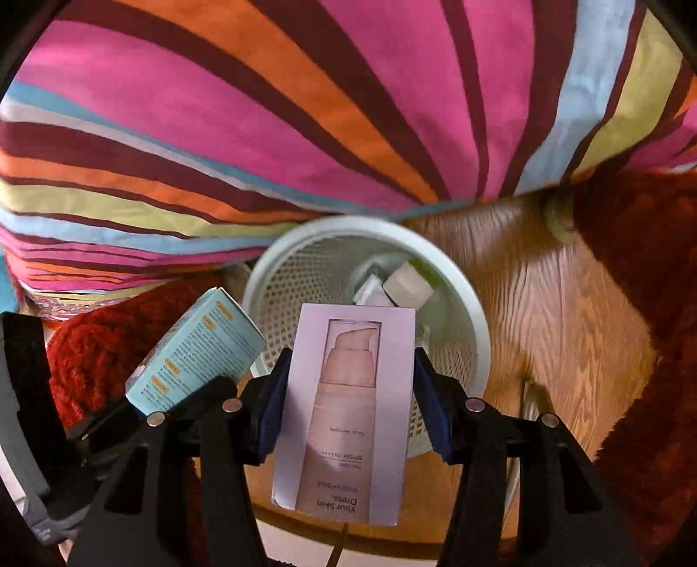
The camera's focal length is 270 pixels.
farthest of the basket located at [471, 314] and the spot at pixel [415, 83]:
basket located at [471, 314]
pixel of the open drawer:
No open drawer in view
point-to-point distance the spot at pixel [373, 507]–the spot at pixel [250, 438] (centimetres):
4.7
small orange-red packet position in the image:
Small orange-red packet not visible
